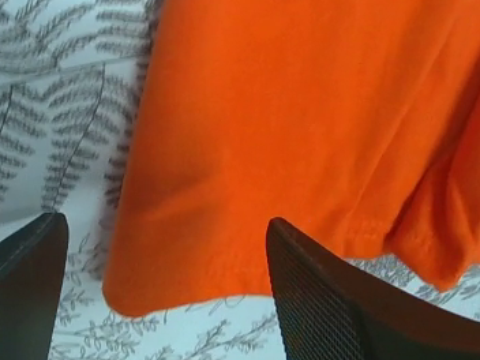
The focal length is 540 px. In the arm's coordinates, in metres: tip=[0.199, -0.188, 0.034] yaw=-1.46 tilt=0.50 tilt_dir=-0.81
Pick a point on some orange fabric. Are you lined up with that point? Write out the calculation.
Orange fabric: pixel (382, 68)
Going straight down, the gripper lands at: (148, 205)
Offset right in the picture ≈ 0.083 m
Offset up in the picture ≈ 0.027 m
Picture right, in the arm's axes = (cos(yaw), sin(yaw)) = (cos(-1.46), sin(-1.46)) = (0.111, -0.994)
Picture up, in the arm's axes = (-sin(yaw), cos(yaw)) = (0.994, 0.111)
Move = offset right × picture right + offset up × picture up = 0.083 × (0.111, -0.994) + 0.027 × (0.994, 0.111) = (0.036, -0.080) m
Goal = tip + move = (0.199, -0.188) + (0.036, -0.080) = (0.235, -0.268) m
Distance to move = √(0.036² + (-0.080)²) = 0.088 m
Lined up (within 0.02 m)? 0.088 ≥ 0.02, so no
